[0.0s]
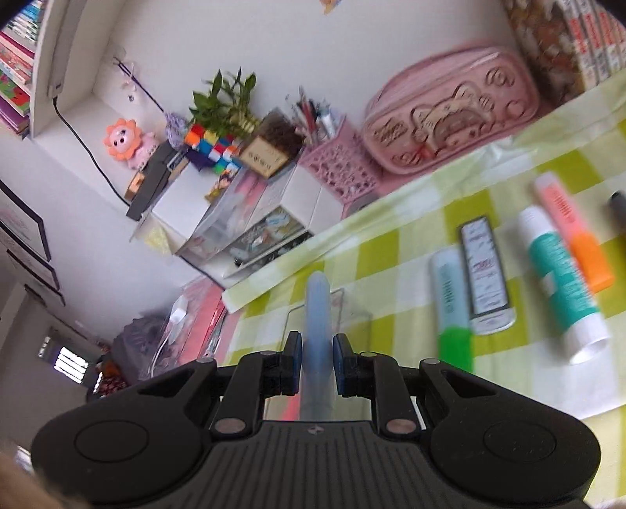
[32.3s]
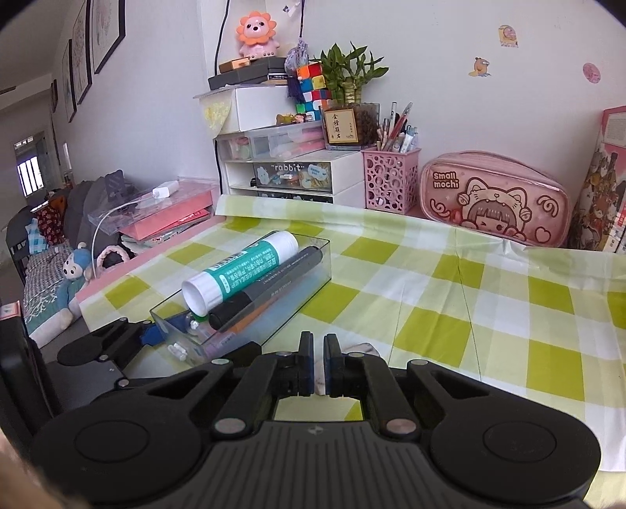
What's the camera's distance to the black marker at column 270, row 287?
Approx. 22.5 centimetres.
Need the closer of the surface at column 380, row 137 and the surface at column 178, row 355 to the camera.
The surface at column 178, row 355.
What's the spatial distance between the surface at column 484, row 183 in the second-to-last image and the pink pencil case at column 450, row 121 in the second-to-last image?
Approx. 8.4 centimetres.
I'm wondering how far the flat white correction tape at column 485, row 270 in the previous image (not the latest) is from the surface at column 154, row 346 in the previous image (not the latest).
Approx. 78.5 centimetres.
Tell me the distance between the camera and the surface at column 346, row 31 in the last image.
Approx. 38.0 centimetres.
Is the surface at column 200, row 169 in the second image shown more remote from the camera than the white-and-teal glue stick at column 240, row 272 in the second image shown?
Yep.
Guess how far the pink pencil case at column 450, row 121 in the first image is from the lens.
Approx. 27.1 centimetres.
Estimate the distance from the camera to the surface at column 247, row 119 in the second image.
Approx. 39.2 centimetres.
